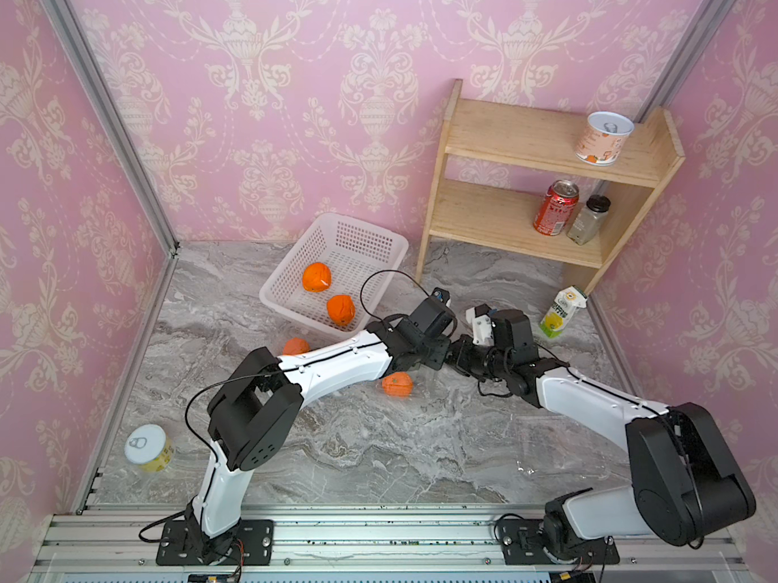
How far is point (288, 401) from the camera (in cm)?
48.4
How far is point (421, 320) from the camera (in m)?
0.69
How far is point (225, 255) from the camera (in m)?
1.21
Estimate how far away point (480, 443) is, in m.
0.87
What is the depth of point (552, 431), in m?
0.89
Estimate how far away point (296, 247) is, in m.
1.08
